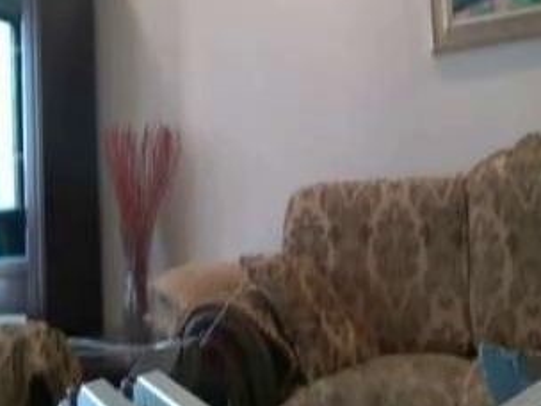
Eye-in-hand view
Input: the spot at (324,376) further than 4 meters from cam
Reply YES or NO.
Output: NO
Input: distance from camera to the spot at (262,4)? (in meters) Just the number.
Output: 2.83
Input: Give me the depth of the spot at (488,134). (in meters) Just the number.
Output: 2.40
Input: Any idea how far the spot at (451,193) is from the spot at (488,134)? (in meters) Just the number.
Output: 0.36
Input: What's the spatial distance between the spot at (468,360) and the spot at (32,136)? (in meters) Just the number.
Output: 2.10
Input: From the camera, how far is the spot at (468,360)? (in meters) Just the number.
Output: 2.01
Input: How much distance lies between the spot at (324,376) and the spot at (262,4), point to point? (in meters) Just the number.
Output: 1.53
